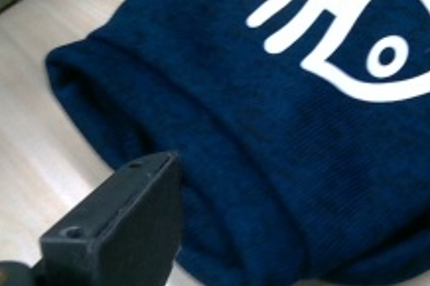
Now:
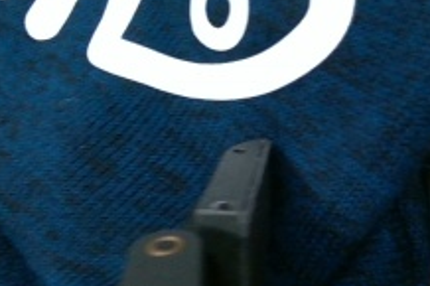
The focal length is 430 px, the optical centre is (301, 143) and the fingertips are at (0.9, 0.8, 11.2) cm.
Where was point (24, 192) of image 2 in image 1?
[266, 130]
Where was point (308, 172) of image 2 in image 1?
out of view
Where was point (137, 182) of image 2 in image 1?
[318, 129]
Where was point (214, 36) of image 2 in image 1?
[379, 70]
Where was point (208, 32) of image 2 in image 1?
[376, 67]
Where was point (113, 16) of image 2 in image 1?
[320, 50]
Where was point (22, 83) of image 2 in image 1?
[253, 71]
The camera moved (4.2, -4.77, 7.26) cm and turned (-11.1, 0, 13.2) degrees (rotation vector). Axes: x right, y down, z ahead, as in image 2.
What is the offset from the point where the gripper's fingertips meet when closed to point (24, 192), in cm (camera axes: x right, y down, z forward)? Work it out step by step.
Match in image 1: (266, 130)
Lens distortion: small
Corrected for the turn = (266, 130) rotated by (11.1, 0, -13.2) degrees = (253, 54)
Parallax in x = 253 - 24 = 229 px
Pixels from centre = 253 - 301 = -48 px
Depth = (focal length × move right - pixels from centre × move ahead) / parallax = (430 × 4.2 - (-48) × 7.26) / 229 = (1806 - (-348.48)) / 229 = 2154.48 / 229 = 9.4 cm
Right of the camera = (x - centre x) × depth / focal length = (24 - 301) × 9.4 / 430 = -6.1 cm
Down from the camera = (y - centre y) × depth / focal length = (192 - 143) × 9.4 / 430 = 1.1 cm
Offset = (right, down, depth) - fingertips = (-6.1, 1.1, 9.4) - (0.9, 0.8, 11.2) = (-7.0, 0.3, -1.8) cm
Between the fingers? no
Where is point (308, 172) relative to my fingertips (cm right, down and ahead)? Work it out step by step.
Match in image 1: out of view, so can't triangulate
Estimated depth ≈ 8.3 cm
Right of the camera = (x - centre x) × depth / focal length = (308 - 301) × 8.3 / 430 = 0.1 cm
Down from the camera = (y - centre y) × depth / focal length = (172 - 143) × 8.3 / 430 = 0.6 cm
Offset = (right, down, depth) - fingertips = (0.1, 0.6, 8.3) - (0.9, 0.8, 11.2) = (-0.8, -0.2, -2.9) cm
Between the fingers? maybe
